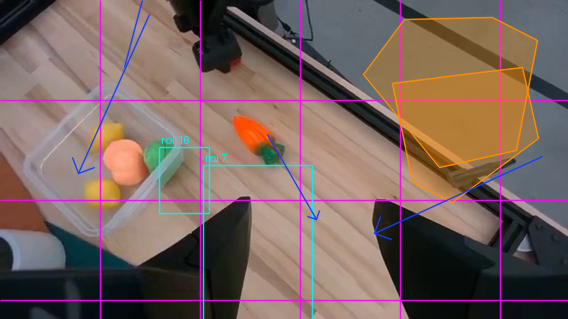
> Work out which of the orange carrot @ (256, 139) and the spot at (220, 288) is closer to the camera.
The spot at (220, 288)
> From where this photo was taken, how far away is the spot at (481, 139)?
124.0cm
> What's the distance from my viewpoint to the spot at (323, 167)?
42.1cm
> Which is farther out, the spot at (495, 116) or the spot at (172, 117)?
The spot at (495, 116)
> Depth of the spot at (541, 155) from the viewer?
119.6cm
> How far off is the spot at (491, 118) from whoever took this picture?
126.3cm
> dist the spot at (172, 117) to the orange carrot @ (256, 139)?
15.8cm
